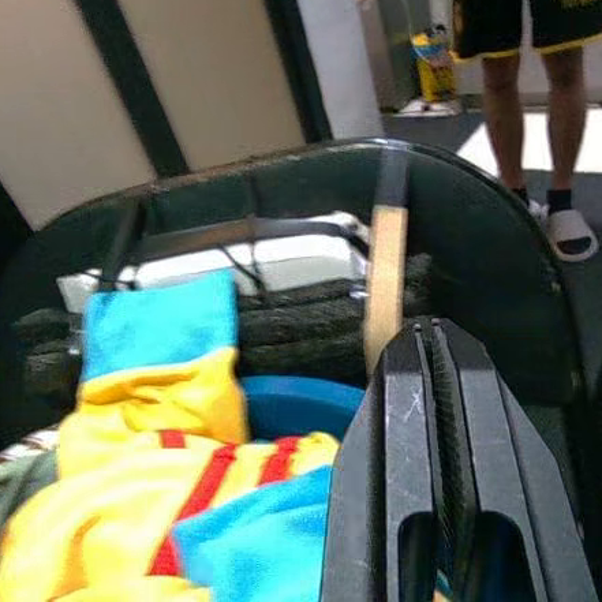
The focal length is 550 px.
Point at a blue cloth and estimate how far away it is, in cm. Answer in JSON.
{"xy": [130, 325], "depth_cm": 30.8}
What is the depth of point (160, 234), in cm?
36.3
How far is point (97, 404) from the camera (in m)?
0.291
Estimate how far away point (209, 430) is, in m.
0.273
